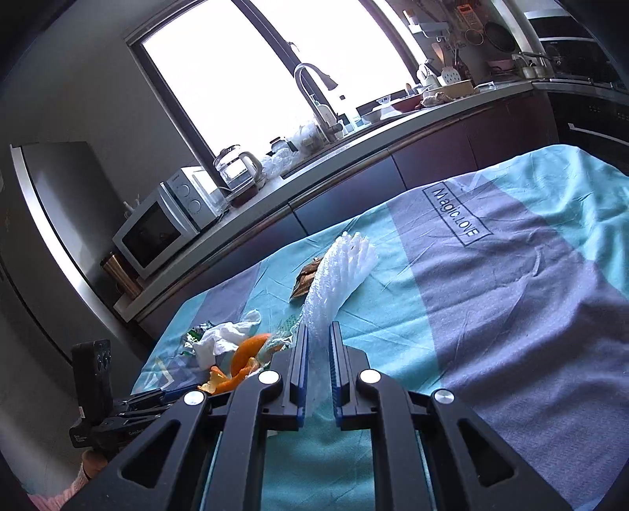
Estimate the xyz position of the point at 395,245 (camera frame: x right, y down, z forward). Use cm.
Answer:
(10.0, -3.4, 29.0)

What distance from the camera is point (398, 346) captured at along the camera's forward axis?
180mm

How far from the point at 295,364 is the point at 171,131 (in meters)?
1.339

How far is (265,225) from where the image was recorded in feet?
2.191

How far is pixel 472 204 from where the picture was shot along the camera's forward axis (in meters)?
0.260

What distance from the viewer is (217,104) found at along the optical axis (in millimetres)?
1012

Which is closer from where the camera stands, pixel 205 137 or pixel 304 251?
pixel 304 251

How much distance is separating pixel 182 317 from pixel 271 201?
385mm

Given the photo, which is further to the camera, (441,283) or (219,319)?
(219,319)

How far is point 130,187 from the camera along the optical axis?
0.971 meters

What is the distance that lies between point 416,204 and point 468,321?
0.222 metres

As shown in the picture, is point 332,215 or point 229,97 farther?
point 229,97

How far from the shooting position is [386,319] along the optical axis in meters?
0.210

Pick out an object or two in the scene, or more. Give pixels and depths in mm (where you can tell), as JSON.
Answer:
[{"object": "white foam net", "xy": [342, 267]}, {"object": "microwave", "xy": [157, 228], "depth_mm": 776}]

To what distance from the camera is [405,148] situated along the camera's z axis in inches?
24.84

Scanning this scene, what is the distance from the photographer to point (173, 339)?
0.429 m

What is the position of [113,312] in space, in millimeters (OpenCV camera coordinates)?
(-771, 151, 667)

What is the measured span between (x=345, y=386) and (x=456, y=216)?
0.910ft
